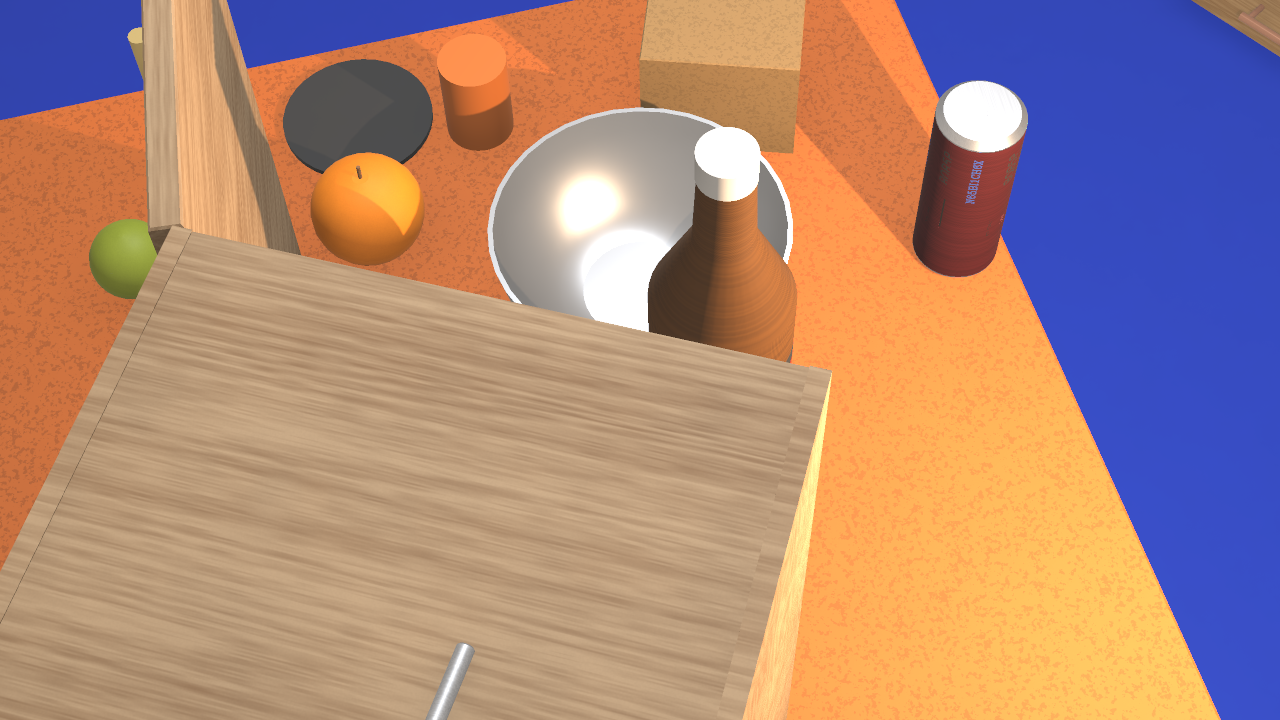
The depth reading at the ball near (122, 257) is 1.149 m.
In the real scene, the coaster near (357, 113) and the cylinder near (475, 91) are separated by 0.106 m, point to point.
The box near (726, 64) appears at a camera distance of 1.173 m.
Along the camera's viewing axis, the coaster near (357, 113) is 1.260 m out.
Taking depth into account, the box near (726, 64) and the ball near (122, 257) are 0.388 m apart.
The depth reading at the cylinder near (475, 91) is 1.196 m.
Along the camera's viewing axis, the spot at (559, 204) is 1.187 m out.
